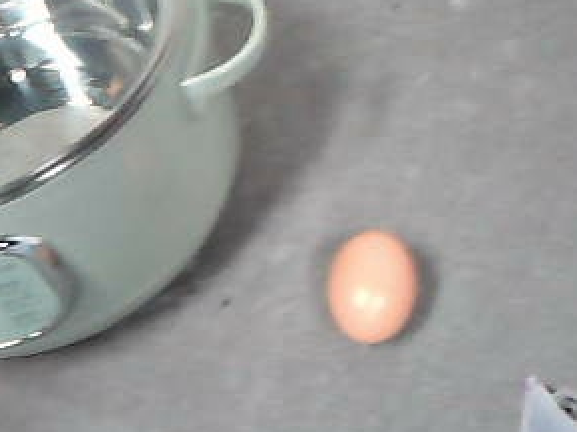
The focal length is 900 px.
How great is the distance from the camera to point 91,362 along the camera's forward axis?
18.54 inches

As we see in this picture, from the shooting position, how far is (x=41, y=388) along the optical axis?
466 millimetres

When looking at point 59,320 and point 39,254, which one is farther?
point 59,320

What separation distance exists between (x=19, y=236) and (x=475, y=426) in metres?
0.22

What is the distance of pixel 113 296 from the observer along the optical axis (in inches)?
17.13

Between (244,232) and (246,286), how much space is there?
36mm

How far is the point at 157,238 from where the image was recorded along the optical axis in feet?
1.43

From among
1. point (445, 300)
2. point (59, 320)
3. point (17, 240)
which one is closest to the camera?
point (17, 240)

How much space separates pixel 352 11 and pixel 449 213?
171 millimetres

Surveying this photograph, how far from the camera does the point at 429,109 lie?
21.10 inches

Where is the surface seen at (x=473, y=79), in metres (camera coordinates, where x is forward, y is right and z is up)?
(0.544, 0.109, 0.081)

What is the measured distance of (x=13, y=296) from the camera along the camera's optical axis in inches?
15.70

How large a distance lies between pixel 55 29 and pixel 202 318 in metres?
0.19

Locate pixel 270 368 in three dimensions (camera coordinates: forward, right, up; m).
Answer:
(0.455, -0.009, -0.077)

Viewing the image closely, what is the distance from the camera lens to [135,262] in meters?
0.43

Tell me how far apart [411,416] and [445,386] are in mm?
22

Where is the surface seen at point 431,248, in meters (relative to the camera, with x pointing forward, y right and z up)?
(0.482, 0.075, -0.017)

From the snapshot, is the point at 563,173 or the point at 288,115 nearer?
the point at 563,173

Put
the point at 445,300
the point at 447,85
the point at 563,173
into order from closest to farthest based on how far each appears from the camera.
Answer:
the point at 445,300 → the point at 563,173 → the point at 447,85

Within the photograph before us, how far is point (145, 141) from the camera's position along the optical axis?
40.0cm

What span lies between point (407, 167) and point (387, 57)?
87 mm

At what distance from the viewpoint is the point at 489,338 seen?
44.8cm

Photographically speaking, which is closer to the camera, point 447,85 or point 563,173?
point 563,173
